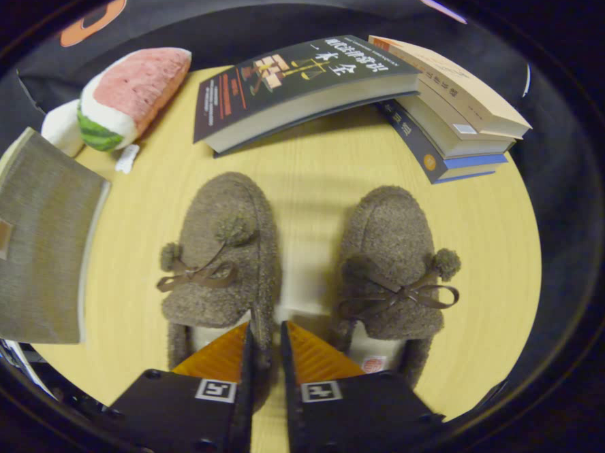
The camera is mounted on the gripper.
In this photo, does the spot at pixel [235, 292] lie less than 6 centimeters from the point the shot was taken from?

No

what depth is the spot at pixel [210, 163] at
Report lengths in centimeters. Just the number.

23.6

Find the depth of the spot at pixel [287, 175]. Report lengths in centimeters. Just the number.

22.8

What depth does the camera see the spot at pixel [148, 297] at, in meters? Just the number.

0.172

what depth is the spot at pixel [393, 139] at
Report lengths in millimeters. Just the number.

253

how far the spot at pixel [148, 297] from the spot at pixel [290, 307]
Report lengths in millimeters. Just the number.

145

